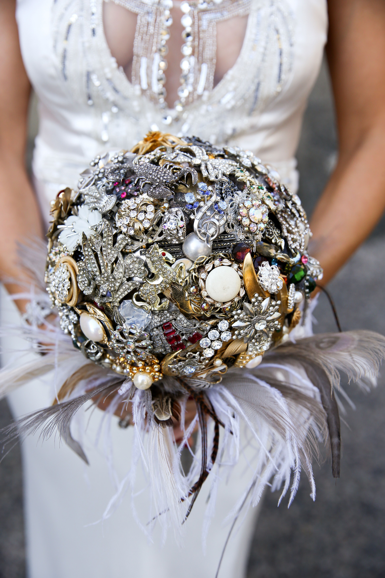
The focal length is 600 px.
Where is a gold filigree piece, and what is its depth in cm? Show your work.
Position in the image: (156, 142)
Edges: (131, 149), (182, 140)
Span in the image = √((182 - 131)² + (149 - 140)²) = 52 px
Real span ≈ 4.8 cm
Depth = focal length × real span / span in the image = 600 × 4.8 / 52 = 55.4 cm
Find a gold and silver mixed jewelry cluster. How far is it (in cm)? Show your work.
Position in the image: (178, 260)
Edges: (48, 266), (311, 257)
Span in the image = √((311 - 48)² + (266 - 257)²) = 263 px
Real span ≈ 22.0 cm
Depth = focal length × real span / span in the image = 600 × 22.0 / 263 = 50.2 cm
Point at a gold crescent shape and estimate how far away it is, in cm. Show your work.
Position in the image: (74, 279)
Edges: (67, 255), (74, 305)
Span in the image = √((74 - 67)² + (305 - 255)²) = 50 px
Real span ≈ 4.4 cm
Depth = focal length × real span / span in the image = 600 × 4.4 / 50 = 52.8 cm
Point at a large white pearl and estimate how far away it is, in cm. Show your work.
Position in the image: (223, 284)
Edges: (218, 300), (228, 267)
Span in the image = √((228 - 218)² + (300 - 267)²) = 34 px
Real span ≈ 2.8 cm
Depth = focal length × real span / span in the image = 600 × 2.8 / 34 = 49.4 cm
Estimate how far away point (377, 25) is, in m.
0.753
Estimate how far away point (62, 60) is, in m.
0.706
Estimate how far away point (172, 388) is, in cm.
56.1
